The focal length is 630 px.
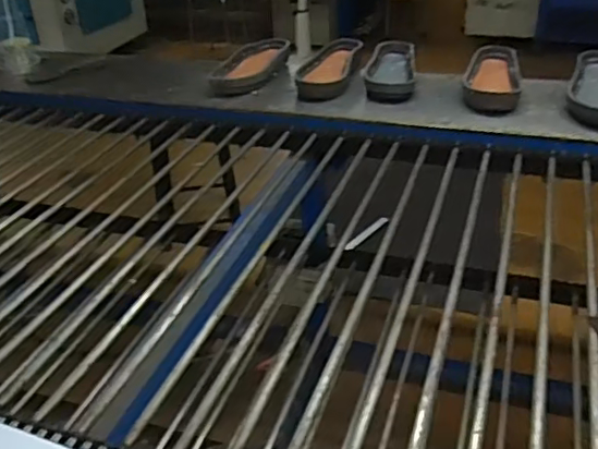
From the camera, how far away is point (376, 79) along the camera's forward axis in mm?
1345

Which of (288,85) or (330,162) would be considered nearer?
(330,162)

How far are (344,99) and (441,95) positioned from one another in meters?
0.20

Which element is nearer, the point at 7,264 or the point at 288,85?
the point at 7,264

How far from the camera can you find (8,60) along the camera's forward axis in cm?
156.9

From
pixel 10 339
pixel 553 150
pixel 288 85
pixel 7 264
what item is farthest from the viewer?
pixel 288 85

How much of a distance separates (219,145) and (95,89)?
1.309ft

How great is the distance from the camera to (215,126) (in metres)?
1.29

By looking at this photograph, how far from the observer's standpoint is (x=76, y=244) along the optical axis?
1.03m

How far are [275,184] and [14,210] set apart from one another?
480 mm

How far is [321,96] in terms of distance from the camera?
1.35 metres

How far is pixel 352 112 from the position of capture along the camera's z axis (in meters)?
1.29

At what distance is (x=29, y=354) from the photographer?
79.6 cm

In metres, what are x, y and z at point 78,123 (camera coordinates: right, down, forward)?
(-0.474, -0.217, 1.359)

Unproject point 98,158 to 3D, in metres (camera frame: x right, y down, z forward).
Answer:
(-0.396, -0.130, 1.248)

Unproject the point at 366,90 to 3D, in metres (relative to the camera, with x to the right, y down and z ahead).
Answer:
(0.142, -0.281, 1.338)

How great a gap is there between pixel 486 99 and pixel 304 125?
14.39 inches

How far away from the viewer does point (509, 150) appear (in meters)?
1.14

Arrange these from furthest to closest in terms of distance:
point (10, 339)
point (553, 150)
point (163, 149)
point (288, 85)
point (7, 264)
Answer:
point (288, 85), point (163, 149), point (553, 150), point (7, 264), point (10, 339)

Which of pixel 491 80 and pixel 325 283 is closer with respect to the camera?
pixel 325 283

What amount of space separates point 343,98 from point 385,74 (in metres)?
0.11

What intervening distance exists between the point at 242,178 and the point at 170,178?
136mm

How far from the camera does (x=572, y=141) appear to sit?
45.15 inches
